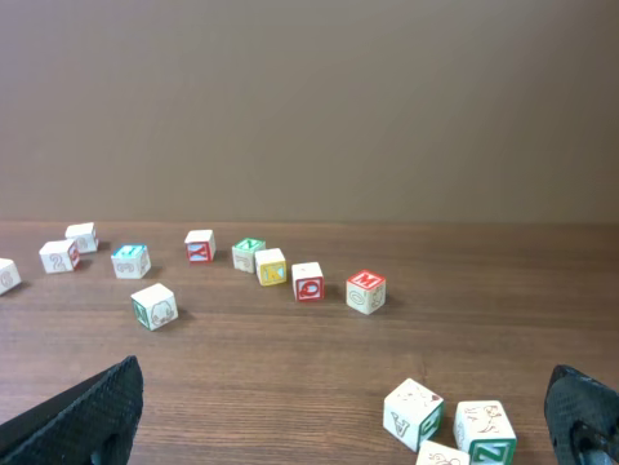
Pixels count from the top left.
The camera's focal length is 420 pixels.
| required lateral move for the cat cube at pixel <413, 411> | right |
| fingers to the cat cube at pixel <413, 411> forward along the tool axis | 13.6 centimeters |
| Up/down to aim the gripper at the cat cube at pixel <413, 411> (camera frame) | down |
